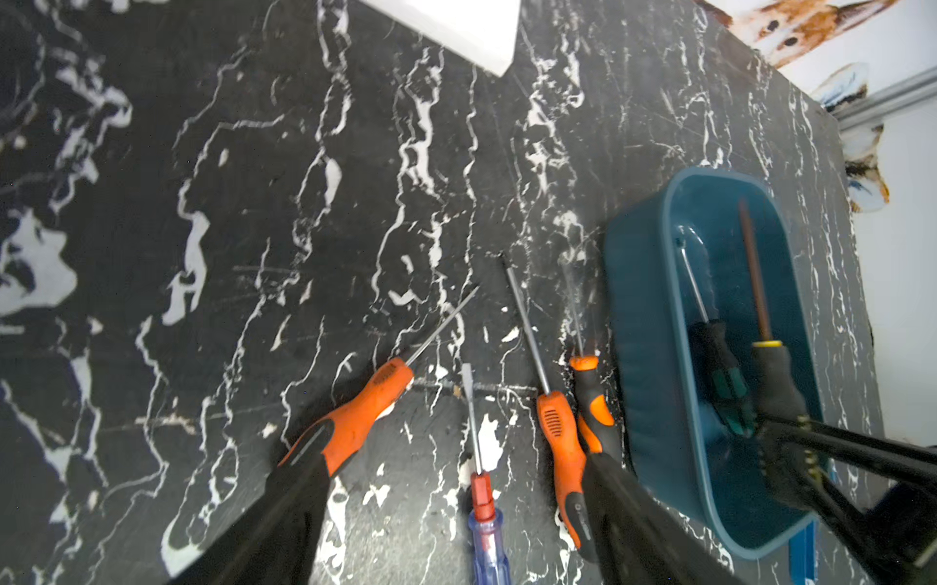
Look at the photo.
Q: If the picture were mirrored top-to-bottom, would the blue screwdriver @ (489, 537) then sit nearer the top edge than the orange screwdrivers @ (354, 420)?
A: Yes.
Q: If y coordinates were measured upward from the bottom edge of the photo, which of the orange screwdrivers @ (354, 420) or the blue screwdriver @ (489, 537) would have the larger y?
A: The orange screwdrivers.
